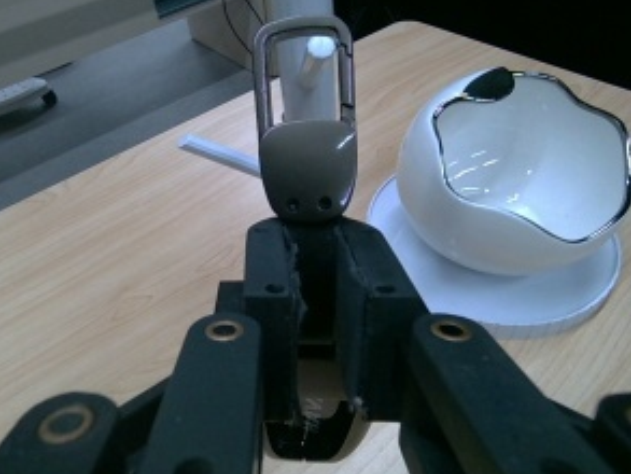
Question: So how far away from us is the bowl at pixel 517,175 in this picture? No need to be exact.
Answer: 35 centimeters.

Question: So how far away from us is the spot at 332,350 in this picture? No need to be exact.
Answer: 11 centimeters.

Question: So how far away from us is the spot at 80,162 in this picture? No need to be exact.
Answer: 146 centimeters.

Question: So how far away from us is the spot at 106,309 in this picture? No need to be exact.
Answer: 33 centimeters.

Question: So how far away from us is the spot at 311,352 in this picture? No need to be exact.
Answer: 11 centimeters.

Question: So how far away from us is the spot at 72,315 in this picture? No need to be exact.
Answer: 32 centimeters.

